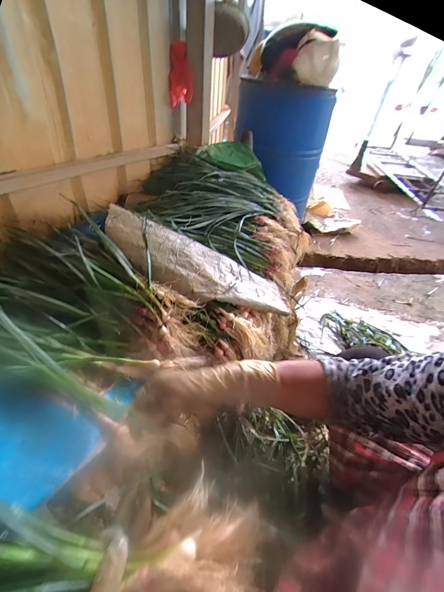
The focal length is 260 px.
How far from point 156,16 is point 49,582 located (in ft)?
4.780

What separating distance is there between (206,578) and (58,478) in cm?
19.7

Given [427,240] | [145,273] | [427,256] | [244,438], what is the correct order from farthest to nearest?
[427,240]
[427,256]
[145,273]
[244,438]

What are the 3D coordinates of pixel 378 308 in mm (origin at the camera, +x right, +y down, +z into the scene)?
(784, 65, 1314)

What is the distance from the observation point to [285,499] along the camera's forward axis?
0.444 m

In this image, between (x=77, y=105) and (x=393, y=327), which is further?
(x=393, y=327)

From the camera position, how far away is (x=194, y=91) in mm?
1119

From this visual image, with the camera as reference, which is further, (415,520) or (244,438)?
(244,438)

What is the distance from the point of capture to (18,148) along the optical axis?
0.634 m

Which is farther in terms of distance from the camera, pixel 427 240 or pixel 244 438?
pixel 427 240

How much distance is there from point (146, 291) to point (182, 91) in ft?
3.367

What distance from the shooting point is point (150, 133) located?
1070 mm

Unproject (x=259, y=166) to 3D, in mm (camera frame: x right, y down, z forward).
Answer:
(189, -658, 1330)

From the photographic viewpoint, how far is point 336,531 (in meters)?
0.362

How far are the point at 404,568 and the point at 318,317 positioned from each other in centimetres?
109.2

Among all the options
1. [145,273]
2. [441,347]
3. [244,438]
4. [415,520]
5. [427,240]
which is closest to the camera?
[415,520]

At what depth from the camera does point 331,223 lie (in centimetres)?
208.9

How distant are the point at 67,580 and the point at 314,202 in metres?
2.297

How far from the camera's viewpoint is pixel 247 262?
0.795m

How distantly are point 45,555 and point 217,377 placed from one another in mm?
205

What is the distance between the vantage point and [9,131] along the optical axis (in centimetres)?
61.0

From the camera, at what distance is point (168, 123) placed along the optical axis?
1.160m

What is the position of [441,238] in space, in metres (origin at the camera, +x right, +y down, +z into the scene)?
(1.708, -0.446, 2.046)
